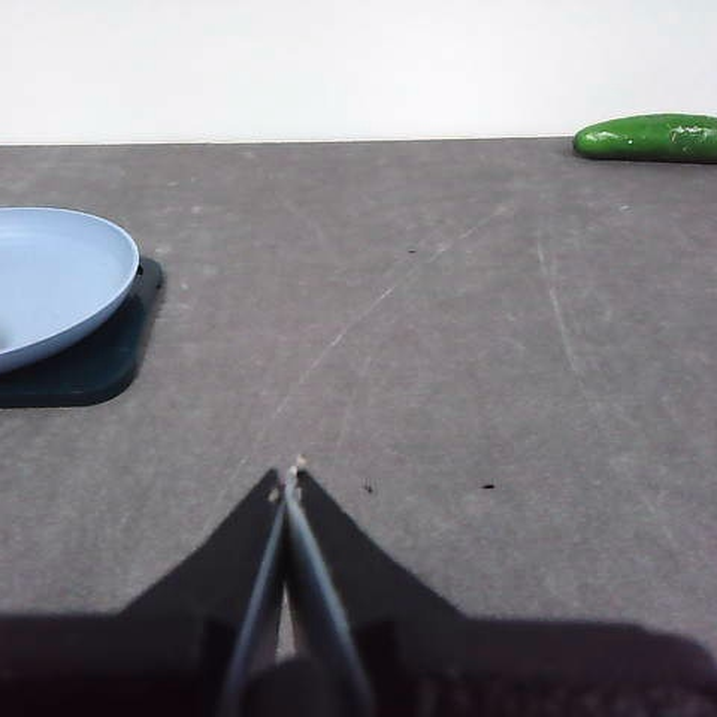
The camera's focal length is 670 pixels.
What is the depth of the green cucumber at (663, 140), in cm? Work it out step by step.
Real size ≈ 4.3 cm
Edge pixels: (663, 114), (663, 160)
Size in the image = 160 − 114 = 46 px
Distance = focal length × real size ÷ size in the image = 670 × 4.3 ÷ 46 = 62.6 cm
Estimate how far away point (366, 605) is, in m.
0.081
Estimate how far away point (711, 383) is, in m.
0.355
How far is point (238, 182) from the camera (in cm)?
62.1
